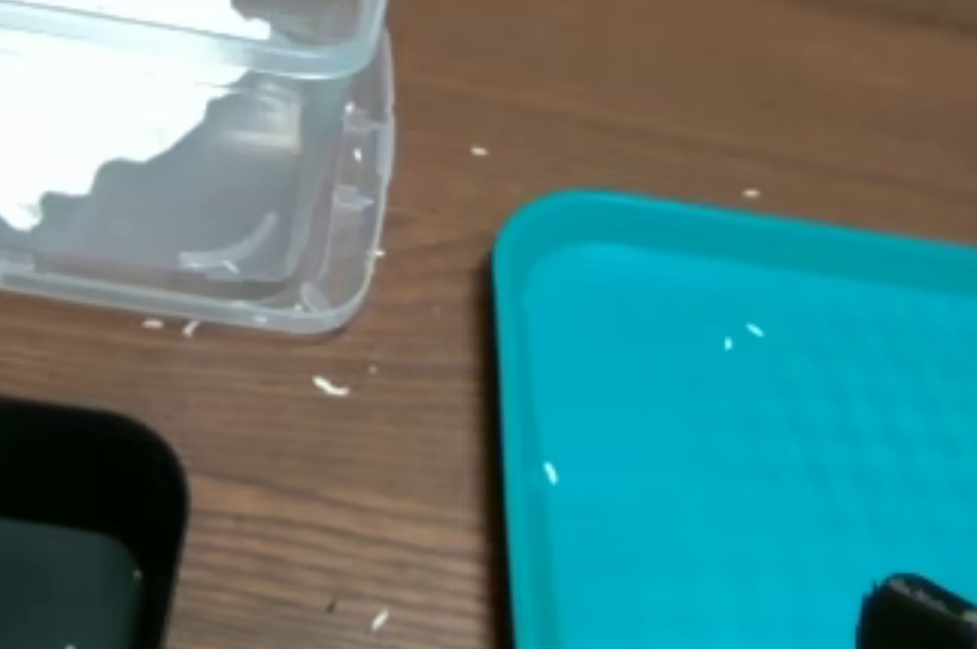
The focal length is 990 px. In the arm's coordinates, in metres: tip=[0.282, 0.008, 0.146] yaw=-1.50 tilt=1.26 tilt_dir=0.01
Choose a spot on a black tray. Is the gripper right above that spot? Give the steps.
Black tray: at (40, 486)
Going straight down, the gripper lands: below the image
Offset right in the image ≈ -0.064 m
Offset up in the image ≈ 0.094 m
Image right, in the arm's axes = (cos(yaw), sin(yaw)) = (cos(-1.50), sin(-1.50)) = (0.071, -0.997)
Image up, in the arm's axes = (-sin(yaw), cos(yaw)) = (0.997, 0.071)
Move = offset right × image right + offset up × image up = -0.064 × (0.071, -0.997) + 0.094 × (0.997, 0.071) = (0.089, 0.070) m
New position = tip + move = (0.282, 0.008) + (0.089, 0.070) = (0.371, 0.078) m
Distance to move = √(0.089² + 0.070²) = 0.113 m
Lined up (within 0.02 m)? 0.113 ≥ 0.02, so no
